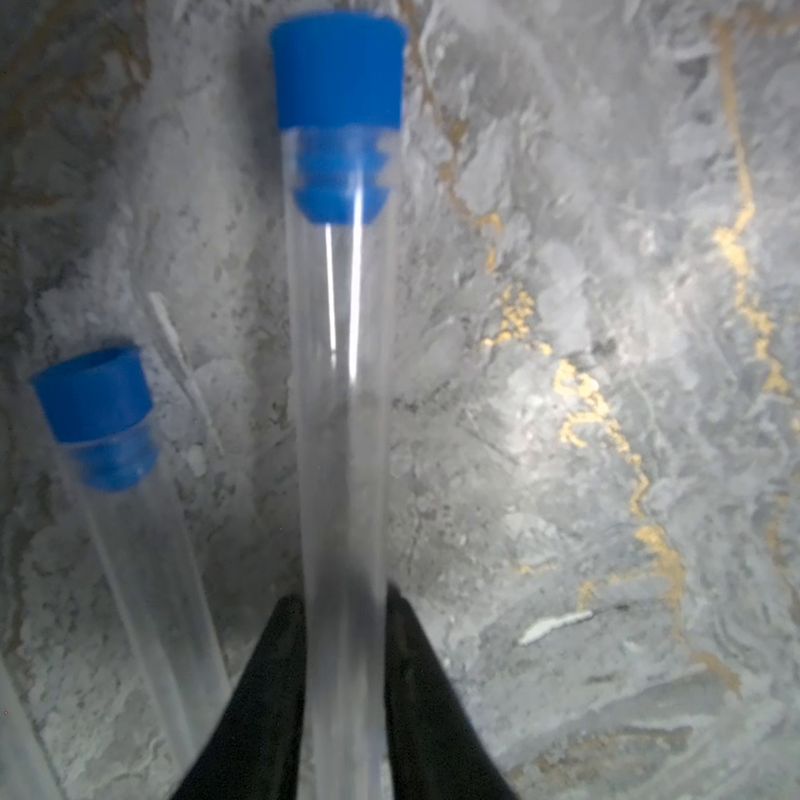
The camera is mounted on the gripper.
Q: If a marble started at the tube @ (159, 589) and rolled straight toward the right edge of the photo, would it cross the photo's centre line?
A: yes
Q: If the camera wanted to lean toward the tube, which way would it lean, right or left?
A: left
